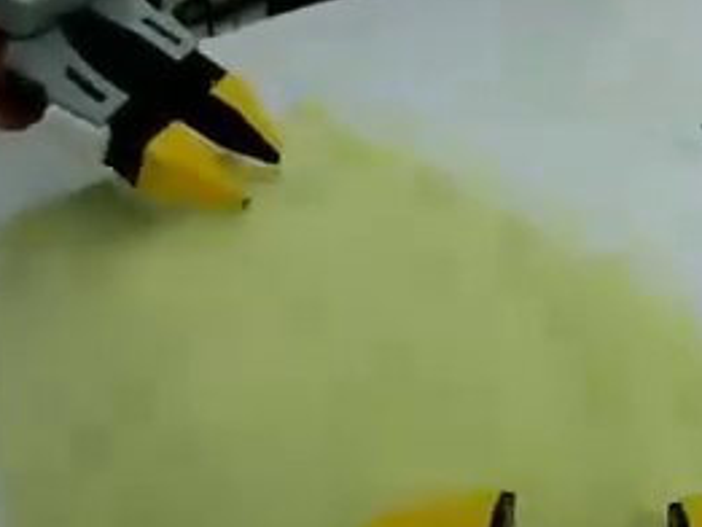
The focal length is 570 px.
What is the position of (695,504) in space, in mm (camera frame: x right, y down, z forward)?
(62, 49, 88)

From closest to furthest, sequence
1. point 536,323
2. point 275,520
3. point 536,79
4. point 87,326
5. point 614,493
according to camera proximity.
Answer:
point 614,493
point 275,520
point 536,323
point 87,326
point 536,79

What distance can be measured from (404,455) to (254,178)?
173mm

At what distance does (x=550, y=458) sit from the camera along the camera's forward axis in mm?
136

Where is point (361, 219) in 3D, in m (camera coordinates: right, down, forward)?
(0.004, -0.018, 0.238)

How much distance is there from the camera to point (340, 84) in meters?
0.38

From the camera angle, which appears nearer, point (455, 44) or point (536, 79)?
point (536, 79)

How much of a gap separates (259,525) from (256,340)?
6.9 cm

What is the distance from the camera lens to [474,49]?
0.40 meters

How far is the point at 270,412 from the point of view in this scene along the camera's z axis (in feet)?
0.56

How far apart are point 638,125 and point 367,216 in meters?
0.16

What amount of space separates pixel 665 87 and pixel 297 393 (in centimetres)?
29.3

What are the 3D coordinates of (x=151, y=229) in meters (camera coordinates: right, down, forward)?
(-0.098, -0.014, 0.264)

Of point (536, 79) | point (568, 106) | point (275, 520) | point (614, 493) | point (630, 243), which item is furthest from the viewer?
point (536, 79)

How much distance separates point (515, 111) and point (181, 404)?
23.5 cm

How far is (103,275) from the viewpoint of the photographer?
0.24 metres

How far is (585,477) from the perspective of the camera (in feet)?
0.42

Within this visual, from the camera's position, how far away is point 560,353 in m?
0.16

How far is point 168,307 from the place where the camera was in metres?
0.22

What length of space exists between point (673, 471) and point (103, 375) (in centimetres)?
19.3

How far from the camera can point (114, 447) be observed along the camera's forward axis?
17.3cm

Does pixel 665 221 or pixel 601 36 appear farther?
pixel 601 36

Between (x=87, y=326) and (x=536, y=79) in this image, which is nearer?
(x=87, y=326)
